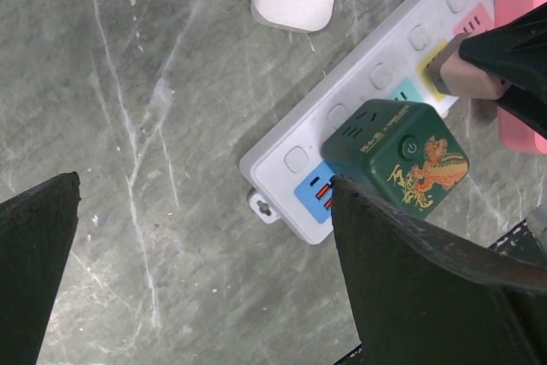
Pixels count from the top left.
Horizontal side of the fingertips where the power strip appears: right
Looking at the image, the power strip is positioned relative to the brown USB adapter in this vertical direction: up.
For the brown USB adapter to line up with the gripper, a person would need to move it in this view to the left.
